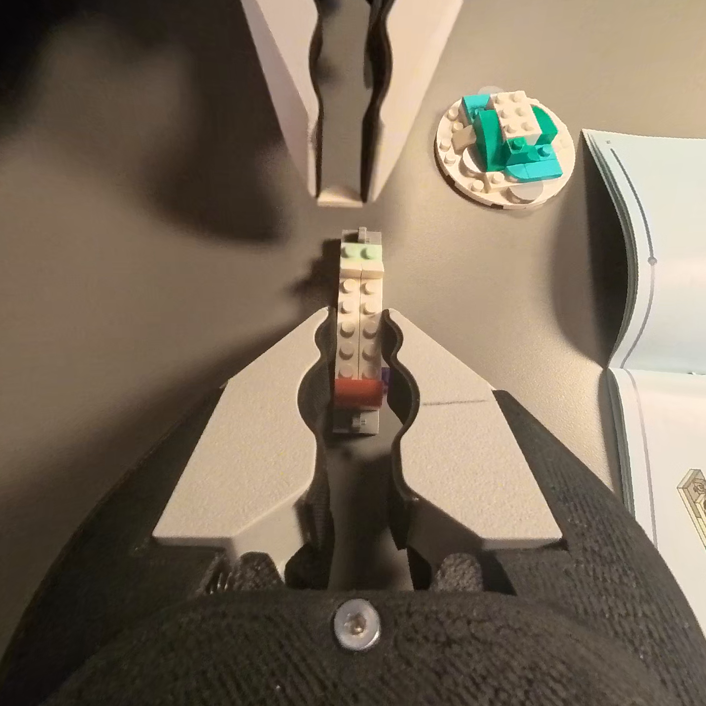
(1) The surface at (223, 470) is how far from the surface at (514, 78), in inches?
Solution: approximately 8.9 in
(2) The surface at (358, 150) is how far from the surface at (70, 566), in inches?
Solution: approximately 7.0 in
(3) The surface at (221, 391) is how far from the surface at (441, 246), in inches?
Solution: approximately 4.4 in
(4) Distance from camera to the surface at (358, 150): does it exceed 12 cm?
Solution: yes
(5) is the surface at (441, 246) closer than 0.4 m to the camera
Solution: yes
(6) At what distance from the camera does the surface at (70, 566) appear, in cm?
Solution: approximately 6.2 cm
